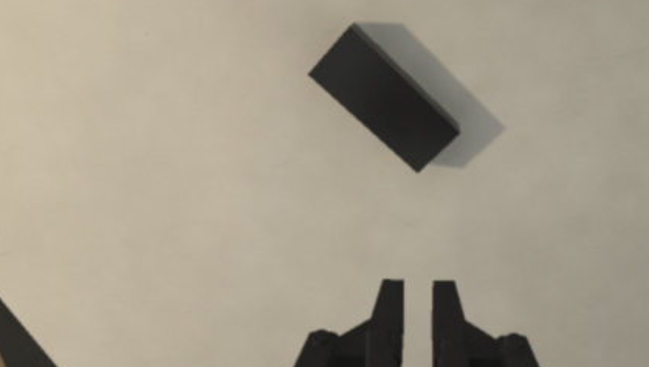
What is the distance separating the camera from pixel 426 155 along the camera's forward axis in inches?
8.27

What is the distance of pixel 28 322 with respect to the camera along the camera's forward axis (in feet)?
1.034

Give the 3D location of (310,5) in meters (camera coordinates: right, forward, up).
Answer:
(-0.003, 0.209, 0.074)

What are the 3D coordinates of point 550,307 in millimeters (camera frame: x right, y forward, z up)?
(123, 245, -67)

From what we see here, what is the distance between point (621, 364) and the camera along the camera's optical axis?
251 mm

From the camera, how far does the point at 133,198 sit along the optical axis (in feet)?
0.873

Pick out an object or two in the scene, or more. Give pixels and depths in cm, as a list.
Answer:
- block [384, 98]: 20.4 cm

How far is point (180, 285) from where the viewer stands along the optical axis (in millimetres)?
284

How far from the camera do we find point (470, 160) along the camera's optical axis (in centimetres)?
22.1

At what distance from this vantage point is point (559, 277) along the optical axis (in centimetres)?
23.6

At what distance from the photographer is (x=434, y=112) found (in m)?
0.202
